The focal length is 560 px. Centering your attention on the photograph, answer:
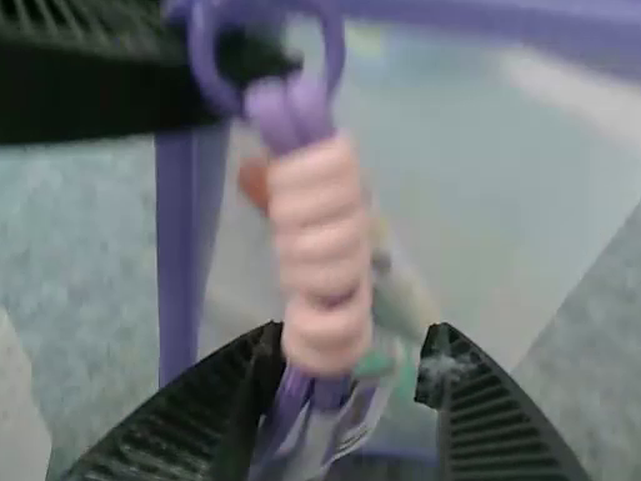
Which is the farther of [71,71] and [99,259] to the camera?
[99,259]

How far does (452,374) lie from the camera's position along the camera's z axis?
10.9 centimetres

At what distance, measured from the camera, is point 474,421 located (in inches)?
3.72

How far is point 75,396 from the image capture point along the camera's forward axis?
0.866ft

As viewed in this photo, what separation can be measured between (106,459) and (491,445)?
5.8 cm

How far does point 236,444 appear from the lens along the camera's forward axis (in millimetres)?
97

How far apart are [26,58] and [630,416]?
0.296m

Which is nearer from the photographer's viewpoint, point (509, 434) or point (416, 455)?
point (509, 434)

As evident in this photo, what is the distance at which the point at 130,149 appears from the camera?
1.379 ft

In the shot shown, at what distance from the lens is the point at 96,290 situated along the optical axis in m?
0.313

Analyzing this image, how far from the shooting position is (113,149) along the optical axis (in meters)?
0.419

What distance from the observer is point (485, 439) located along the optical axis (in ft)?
0.296

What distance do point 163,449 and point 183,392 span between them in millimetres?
14

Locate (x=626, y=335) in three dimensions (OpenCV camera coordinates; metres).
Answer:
(0.172, 0.053, 0.315)

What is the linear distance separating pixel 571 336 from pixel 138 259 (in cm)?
25.1

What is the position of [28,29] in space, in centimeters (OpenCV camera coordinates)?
(-4.2, -3.0, 8.1)

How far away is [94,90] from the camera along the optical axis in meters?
0.088

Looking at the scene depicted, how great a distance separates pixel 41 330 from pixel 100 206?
0.337 feet

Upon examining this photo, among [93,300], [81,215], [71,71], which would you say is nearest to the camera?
[71,71]

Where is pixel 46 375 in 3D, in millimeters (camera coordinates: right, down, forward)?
(-129, 64, 271)

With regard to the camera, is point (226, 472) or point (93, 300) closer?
point (226, 472)

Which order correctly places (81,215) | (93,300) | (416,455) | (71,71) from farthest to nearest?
1. (81,215)
2. (93,300)
3. (416,455)
4. (71,71)
